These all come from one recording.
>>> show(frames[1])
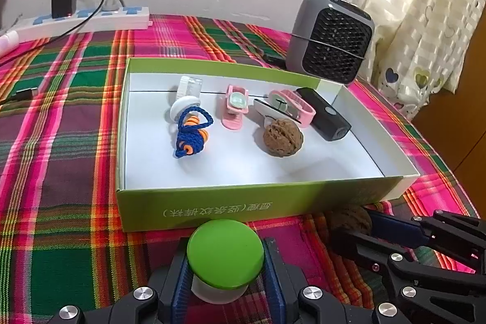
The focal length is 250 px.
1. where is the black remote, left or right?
right
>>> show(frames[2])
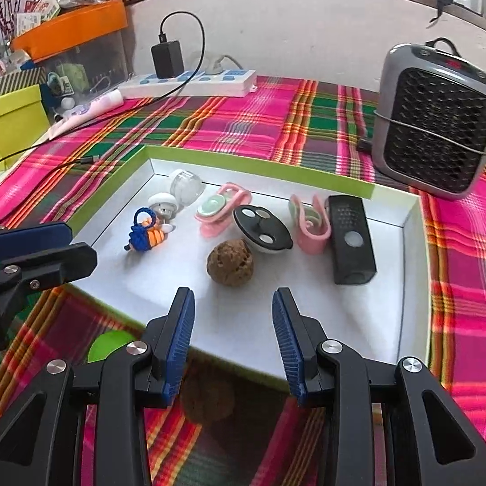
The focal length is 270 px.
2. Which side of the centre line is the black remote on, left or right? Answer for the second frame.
right
